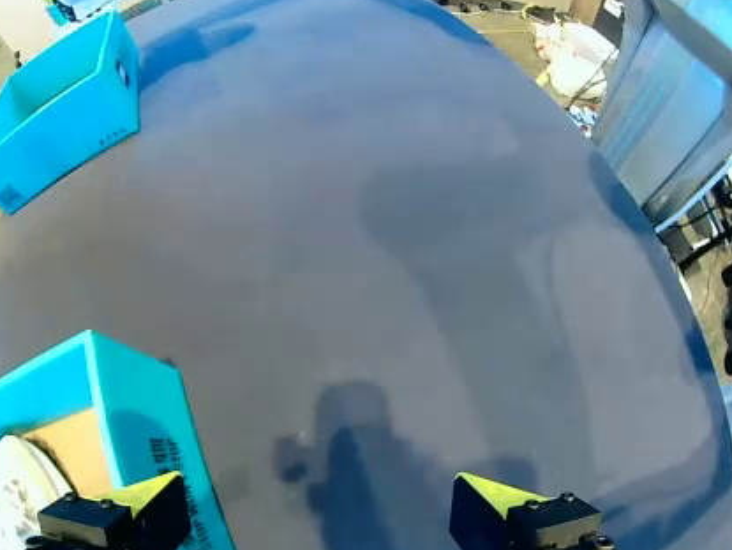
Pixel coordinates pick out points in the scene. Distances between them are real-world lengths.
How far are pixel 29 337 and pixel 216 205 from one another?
32.3cm

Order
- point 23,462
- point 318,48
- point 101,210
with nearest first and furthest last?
point 23,462, point 101,210, point 318,48

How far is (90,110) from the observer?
40.6 centimetres

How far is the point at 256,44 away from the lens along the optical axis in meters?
0.584

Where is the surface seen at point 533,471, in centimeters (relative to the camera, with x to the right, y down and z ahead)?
(16.9, 18.0, 29.9)

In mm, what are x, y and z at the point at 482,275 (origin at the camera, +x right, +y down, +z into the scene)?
(123, -2, 383)

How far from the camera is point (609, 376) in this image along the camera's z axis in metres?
0.339

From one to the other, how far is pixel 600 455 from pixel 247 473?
0.364 m

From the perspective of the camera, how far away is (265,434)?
312 mm

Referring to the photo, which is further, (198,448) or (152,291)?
(152,291)

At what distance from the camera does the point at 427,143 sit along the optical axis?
462 millimetres

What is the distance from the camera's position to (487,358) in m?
0.346

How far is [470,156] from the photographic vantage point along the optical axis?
1.493ft

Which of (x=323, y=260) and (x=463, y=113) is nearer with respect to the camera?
(x=323, y=260)

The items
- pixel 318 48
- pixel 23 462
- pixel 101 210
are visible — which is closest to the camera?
pixel 23 462

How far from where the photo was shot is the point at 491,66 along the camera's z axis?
1.821 feet

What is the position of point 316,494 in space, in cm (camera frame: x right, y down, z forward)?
(-4.1, 19.5, 29.0)

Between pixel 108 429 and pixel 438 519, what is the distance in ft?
0.933

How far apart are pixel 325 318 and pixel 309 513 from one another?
0.617 feet

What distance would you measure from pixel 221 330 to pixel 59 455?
0.258m

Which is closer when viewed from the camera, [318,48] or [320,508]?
[320,508]

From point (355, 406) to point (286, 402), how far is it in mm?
64

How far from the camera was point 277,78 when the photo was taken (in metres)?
0.529
